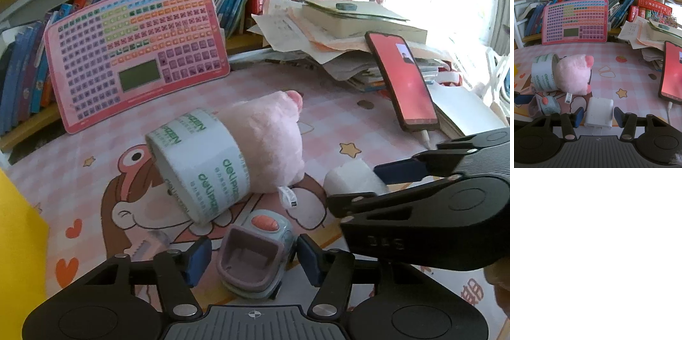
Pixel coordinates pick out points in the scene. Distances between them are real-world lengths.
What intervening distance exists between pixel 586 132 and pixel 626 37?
0.872ft

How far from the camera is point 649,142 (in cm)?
4.6

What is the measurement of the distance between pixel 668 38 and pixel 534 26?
0.654m

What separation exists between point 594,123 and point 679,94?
20.2cm

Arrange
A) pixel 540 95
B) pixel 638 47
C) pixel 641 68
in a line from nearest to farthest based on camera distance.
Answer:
pixel 540 95
pixel 638 47
pixel 641 68

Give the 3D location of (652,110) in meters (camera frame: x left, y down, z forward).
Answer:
(-0.115, 0.055, 0.176)

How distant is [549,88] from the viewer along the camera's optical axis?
0.171 meters

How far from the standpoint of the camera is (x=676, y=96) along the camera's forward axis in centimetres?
16.7

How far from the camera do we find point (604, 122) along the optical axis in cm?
11.9

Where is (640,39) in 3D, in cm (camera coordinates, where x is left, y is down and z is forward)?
(-11.8, -12.5, 23.4)

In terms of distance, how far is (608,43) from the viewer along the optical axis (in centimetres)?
38.3

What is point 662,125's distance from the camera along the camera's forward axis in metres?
0.064

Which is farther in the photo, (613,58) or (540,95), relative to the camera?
(613,58)

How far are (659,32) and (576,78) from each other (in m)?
0.255

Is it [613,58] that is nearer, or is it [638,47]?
[638,47]

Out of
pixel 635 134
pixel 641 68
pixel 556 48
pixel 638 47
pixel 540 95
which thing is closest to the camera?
pixel 635 134

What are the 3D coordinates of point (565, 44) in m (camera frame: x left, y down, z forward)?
(0.139, -0.172, 0.380)

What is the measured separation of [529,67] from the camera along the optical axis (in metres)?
0.277

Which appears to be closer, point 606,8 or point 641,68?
point 641,68

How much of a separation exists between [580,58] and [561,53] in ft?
0.676

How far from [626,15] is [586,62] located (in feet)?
1.312

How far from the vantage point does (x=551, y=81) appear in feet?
0.529

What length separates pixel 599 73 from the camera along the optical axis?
0.250m
